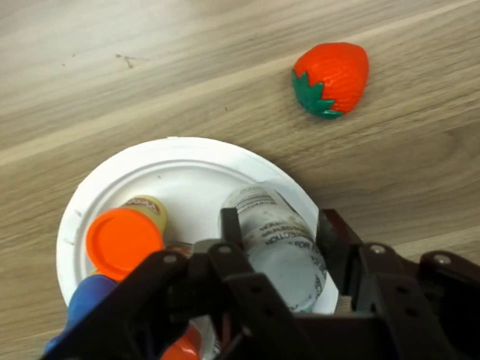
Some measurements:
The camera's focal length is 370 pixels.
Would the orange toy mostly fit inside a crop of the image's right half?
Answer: yes
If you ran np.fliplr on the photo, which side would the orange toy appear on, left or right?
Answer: left
